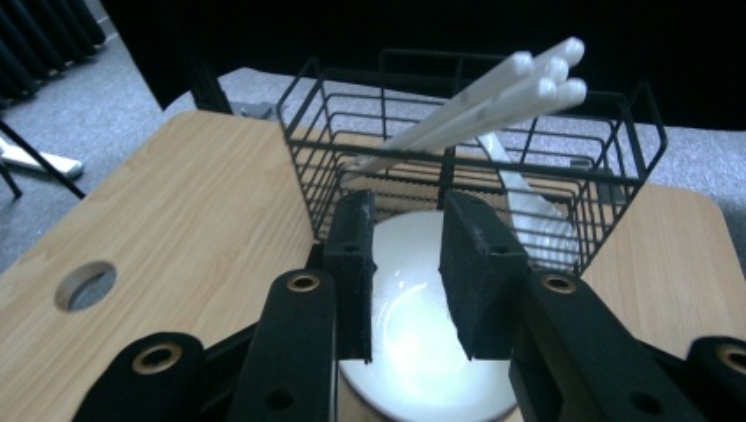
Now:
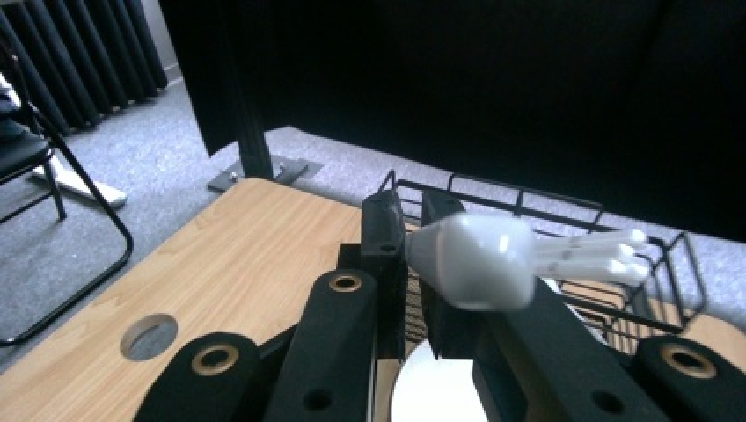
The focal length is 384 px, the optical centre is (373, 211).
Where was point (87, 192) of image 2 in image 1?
[35, 164]
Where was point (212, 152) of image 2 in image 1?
[165, 105]
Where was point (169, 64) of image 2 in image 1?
[102, 15]
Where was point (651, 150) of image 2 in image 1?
[623, 41]
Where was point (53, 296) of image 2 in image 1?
hidden
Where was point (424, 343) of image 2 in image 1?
hidden
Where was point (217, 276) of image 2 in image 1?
[155, 216]
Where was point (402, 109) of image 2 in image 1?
[359, 31]
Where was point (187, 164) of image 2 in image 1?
[142, 123]
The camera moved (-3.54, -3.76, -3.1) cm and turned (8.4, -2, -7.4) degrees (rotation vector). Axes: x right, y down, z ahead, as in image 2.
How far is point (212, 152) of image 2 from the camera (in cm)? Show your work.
In image 1: (165, 105)
Lens distortion: small
Corrected for the turn = (165, 105) rotated by (-8.4, 2, 7.4) degrees = (199, 141)
Shift in x = 199 - 212 = -13 px
Pixels from centre = 199 - 373 = -174 px
Depth = (focal length × move right - pixels from centre × move ahead) / shift = (384 × (-3.54) - (-174) × (-3.1)) / (-13) = (-1359.36 - 539.4) / (-13) = -1898.76 / (-13) = 146.1 cm
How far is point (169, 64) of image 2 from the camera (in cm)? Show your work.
In image 1: (102, 15)
Lens distortion: small
Corrected for the turn = (102, 15) rotated by (-8.4, 2, 7.4) degrees = (160, 56)
Shift in x = 160 - 169 = -9 px, too small to triangulate
Depth ≈ 229.3 cm
